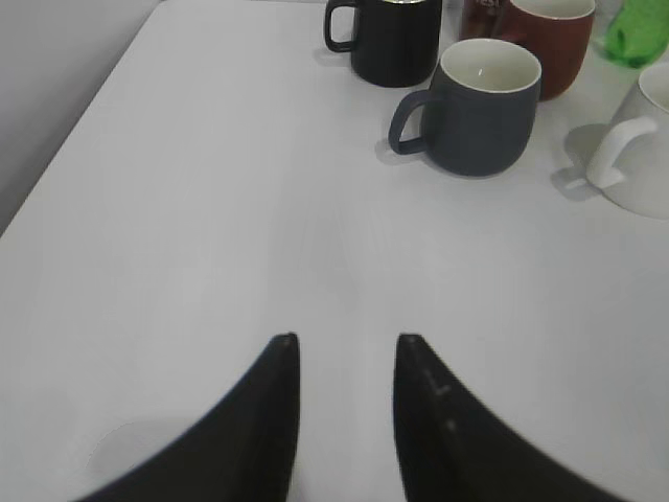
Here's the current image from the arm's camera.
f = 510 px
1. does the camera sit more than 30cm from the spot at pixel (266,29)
yep
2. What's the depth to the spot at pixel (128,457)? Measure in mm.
276mm
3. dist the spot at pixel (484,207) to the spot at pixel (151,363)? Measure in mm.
265mm
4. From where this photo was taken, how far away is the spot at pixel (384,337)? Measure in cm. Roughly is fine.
33cm
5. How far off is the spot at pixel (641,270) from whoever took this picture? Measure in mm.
363mm
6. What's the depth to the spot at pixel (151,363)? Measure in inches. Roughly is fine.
12in
